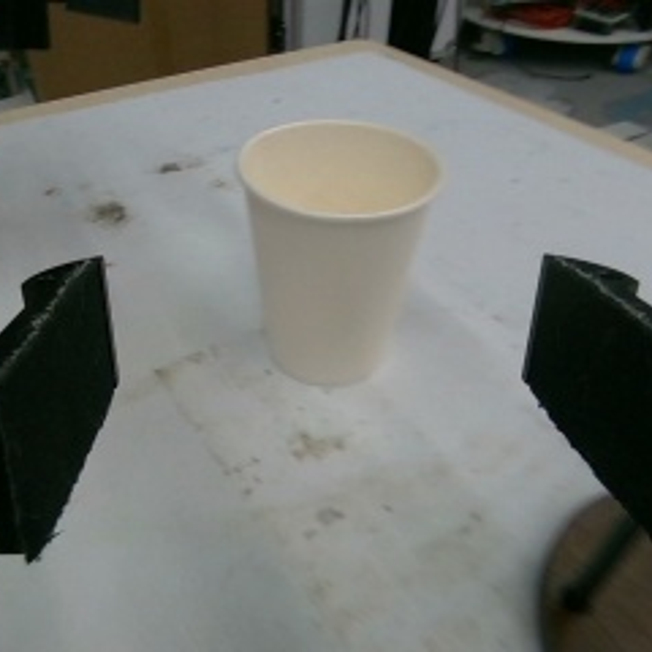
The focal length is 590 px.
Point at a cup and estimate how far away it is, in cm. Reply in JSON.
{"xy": [340, 175], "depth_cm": 24.5}
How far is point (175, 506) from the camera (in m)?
0.210
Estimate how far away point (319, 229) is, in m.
0.195
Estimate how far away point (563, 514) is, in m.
0.206
